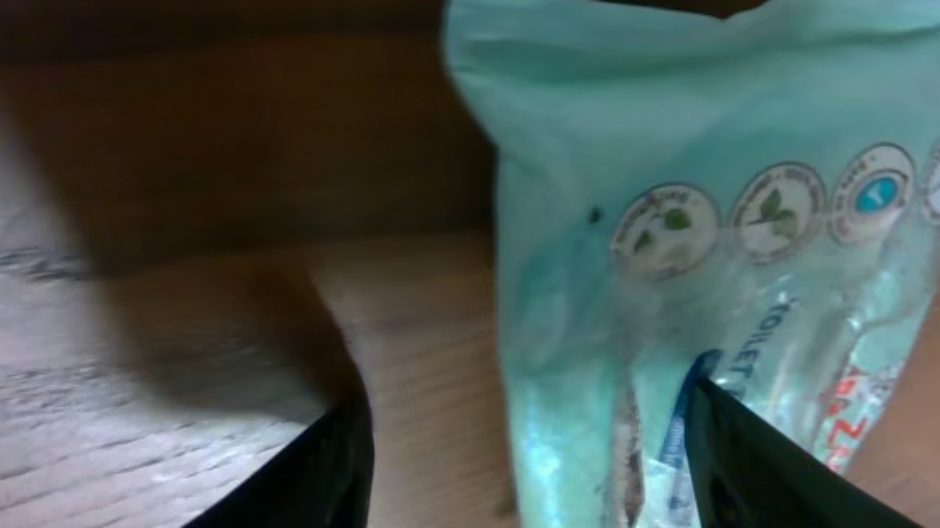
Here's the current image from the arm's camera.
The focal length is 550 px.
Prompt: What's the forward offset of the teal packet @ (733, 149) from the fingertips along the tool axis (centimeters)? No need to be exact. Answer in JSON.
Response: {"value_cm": 2}

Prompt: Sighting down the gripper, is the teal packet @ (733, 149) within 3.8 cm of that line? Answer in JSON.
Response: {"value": false}

